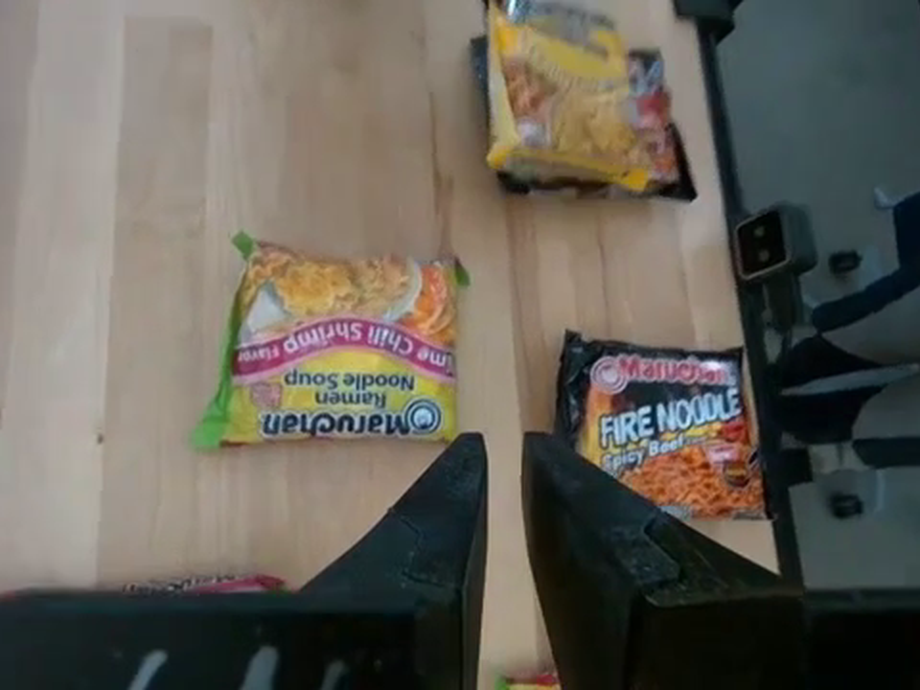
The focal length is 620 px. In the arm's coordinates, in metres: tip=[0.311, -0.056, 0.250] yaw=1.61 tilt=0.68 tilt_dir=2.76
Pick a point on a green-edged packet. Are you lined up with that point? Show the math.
Green-edged packet: pixel (334, 349)
Where the gripper would land if it went straight down: (328, 497)
Error right in the picture ≈ -0.005 m
Error up in the picture ≈ 0.074 m
Picture right, in the arm's axes = (cos(yaw), sin(yaw)) = (cos(1.61), sin(1.61)) = (-0.039, 0.999)
Picture up, in the arm's axes = (-sin(yaw), cos(yaw)) = (-0.999, -0.039)
Move = error right * picture right + error up * picture up = -0.005 * (-0.039, 0.999) + 0.074 * (-0.999, -0.039) = (-0.074, -0.008) m
New position = tip + move = (0.311, -0.056) + (-0.074, -0.008) = (0.237, -0.064) m
Distance to move = sqrt((-0.074)^2 + (-0.008)^2) = 0.074 m
Lined up (within 0.02 m)? 0.074 >= 0.02, so no
